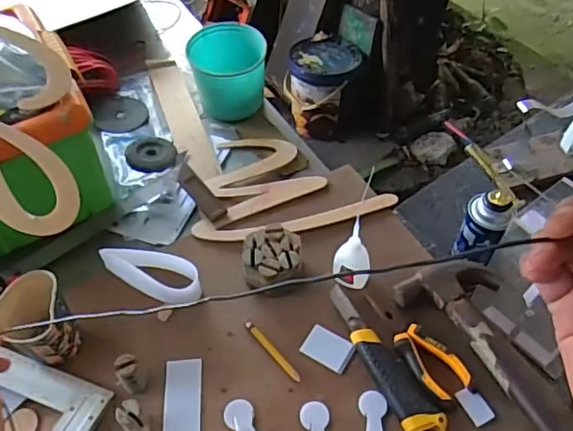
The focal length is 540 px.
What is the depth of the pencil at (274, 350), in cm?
62.1
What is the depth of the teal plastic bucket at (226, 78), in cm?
87.8
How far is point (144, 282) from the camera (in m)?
0.657
